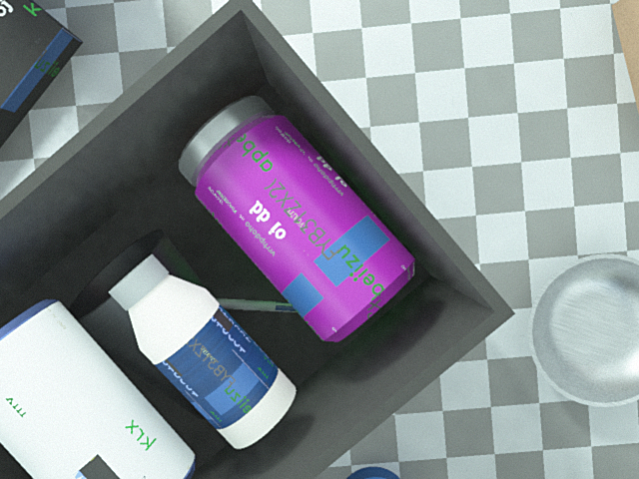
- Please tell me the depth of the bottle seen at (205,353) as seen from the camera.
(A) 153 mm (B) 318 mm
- B
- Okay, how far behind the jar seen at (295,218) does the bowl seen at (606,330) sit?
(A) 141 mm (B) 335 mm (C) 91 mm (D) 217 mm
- A
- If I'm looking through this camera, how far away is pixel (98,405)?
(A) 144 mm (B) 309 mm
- B
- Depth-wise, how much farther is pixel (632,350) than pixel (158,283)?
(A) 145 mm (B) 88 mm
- A
